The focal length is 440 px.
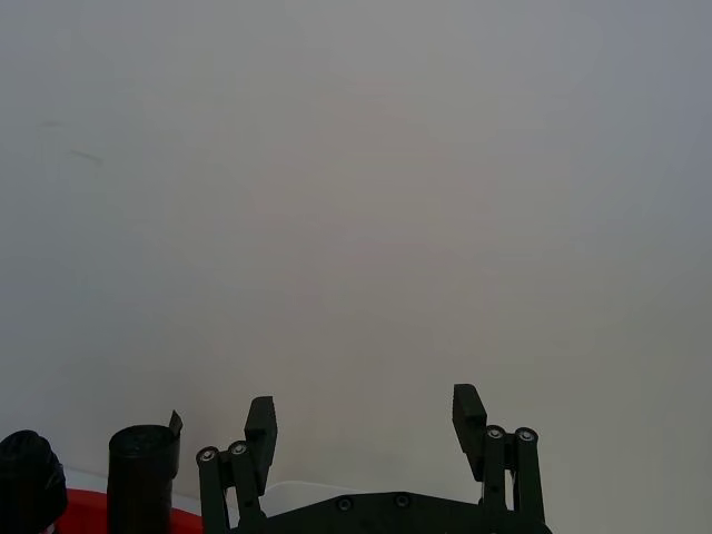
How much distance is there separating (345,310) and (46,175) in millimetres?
306

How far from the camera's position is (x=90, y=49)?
0.369 metres

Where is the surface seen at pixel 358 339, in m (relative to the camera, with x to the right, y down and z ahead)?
(0.005, 0.067, 0.407)

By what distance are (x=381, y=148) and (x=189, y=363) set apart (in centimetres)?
28.0

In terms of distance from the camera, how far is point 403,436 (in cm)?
42.8

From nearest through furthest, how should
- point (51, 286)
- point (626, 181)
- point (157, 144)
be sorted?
point (626, 181) < point (157, 144) < point (51, 286)

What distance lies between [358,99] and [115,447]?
322mm

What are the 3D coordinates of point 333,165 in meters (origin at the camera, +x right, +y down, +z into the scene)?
(-0.017, -0.086, 0.368)

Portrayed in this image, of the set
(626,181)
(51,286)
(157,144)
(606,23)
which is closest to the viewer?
(606,23)

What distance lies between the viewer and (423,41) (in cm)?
33.3

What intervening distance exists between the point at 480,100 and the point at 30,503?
0.439m

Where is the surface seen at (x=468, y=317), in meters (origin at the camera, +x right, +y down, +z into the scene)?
(0.102, 0.044, 0.387)

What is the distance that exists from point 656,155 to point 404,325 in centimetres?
24.1

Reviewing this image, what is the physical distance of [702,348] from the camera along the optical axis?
1.208ft

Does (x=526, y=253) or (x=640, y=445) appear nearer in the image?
(x=526, y=253)

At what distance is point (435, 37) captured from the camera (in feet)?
1.085

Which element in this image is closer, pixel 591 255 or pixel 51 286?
pixel 591 255

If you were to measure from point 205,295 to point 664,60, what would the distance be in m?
0.418

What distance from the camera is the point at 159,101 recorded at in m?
0.373

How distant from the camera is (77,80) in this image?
37.8cm

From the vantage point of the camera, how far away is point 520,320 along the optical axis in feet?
1.254

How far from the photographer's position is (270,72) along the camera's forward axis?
354 mm
